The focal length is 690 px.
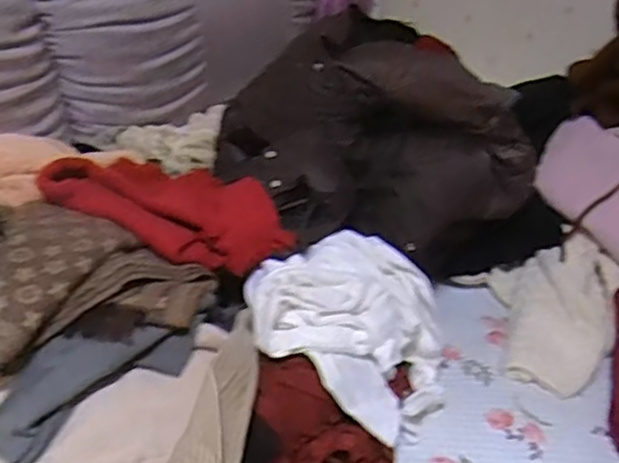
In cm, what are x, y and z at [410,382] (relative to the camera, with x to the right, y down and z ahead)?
(14.1, 21.0, 95.2)

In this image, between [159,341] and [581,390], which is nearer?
[159,341]

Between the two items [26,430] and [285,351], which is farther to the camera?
[285,351]

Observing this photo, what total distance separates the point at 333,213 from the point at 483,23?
1.101 metres

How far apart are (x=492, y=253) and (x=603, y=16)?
78.5 centimetres

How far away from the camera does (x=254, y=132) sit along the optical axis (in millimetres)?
1047

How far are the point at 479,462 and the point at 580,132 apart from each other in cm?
63.4

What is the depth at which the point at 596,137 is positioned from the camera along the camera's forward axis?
1.168 metres

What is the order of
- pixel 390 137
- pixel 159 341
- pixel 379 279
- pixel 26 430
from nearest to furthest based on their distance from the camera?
1. pixel 26 430
2. pixel 159 341
3. pixel 379 279
4. pixel 390 137

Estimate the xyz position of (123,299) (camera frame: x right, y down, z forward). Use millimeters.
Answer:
(-205, 76, 769)

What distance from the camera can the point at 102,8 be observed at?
1.351 metres

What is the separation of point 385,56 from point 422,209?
276 mm

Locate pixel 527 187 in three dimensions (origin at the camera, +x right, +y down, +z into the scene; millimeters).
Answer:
(353, -72, 1094)

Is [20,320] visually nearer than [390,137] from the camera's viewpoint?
Yes

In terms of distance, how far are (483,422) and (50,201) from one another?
2.081ft

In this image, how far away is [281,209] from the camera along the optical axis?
3.216 ft

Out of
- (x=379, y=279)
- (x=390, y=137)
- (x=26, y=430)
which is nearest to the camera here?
(x=26, y=430)

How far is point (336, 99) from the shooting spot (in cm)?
98.5

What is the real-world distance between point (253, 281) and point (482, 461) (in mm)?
377

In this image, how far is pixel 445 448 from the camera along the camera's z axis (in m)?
0.870

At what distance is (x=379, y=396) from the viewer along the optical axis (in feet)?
2.802

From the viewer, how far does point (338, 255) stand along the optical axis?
951 millimetres

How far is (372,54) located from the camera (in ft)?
3.671
